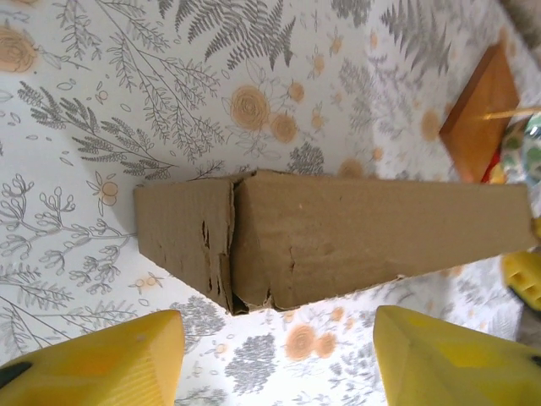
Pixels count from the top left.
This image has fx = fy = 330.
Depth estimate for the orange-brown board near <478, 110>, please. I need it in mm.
Estimated at 501 millimeters.

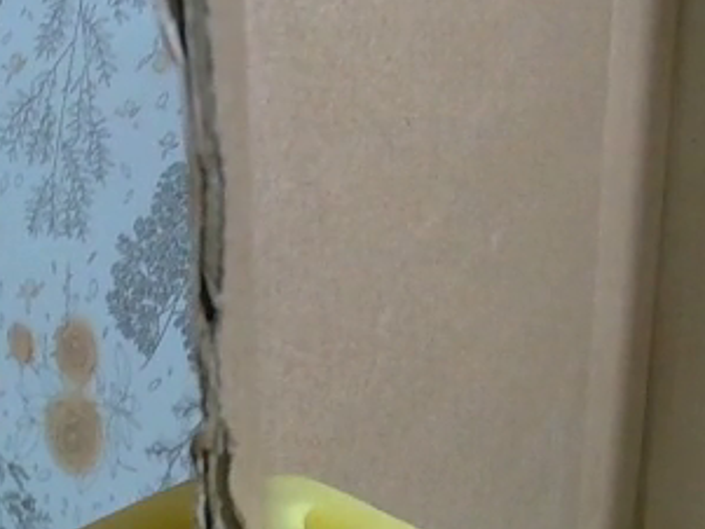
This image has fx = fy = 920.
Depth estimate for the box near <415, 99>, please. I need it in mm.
Estimated at 166 millimeters.

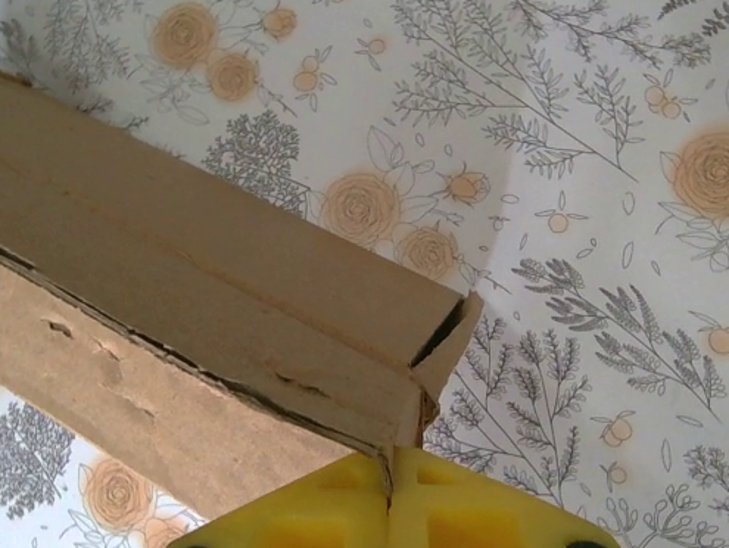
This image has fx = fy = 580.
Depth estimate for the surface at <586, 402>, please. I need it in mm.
Estimated at 264 millimeters.

